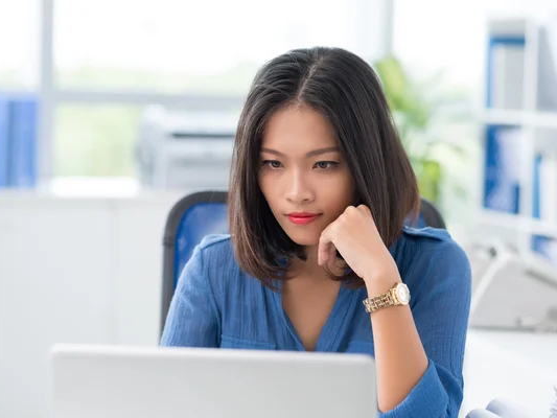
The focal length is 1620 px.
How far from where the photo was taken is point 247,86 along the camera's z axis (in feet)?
24.4

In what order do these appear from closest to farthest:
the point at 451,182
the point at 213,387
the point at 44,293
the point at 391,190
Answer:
the point at 213,387, the point at 391,190, the point at 44,293, the point at 451,182

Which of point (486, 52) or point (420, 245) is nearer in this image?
point (420, 245)

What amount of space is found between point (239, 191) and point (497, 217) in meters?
3.94

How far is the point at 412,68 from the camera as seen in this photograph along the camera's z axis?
25.1 ft

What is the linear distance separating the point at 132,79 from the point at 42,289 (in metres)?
1.37

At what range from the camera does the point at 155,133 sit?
6419mm

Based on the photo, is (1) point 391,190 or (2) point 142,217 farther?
(2) point 142,217

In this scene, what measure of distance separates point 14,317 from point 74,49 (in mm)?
1410

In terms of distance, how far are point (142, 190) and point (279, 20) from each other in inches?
51.4

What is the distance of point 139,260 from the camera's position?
6325mm

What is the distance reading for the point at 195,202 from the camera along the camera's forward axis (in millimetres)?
3186

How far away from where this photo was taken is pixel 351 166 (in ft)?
8.19

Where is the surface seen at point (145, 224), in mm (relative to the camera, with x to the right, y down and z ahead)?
(-518, 59, 6331)

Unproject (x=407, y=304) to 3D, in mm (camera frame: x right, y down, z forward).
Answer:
(186, 138, 2349)

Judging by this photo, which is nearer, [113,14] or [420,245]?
[420,245]

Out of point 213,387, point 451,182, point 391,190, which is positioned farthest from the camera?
point 451,182

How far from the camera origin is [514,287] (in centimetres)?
359

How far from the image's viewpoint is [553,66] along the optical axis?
19.0ft

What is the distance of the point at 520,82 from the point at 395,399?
4.23 meters

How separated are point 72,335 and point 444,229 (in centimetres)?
352

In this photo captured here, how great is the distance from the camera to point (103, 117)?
7.18 m

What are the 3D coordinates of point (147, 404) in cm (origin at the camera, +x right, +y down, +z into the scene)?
(-12, 18, 148)
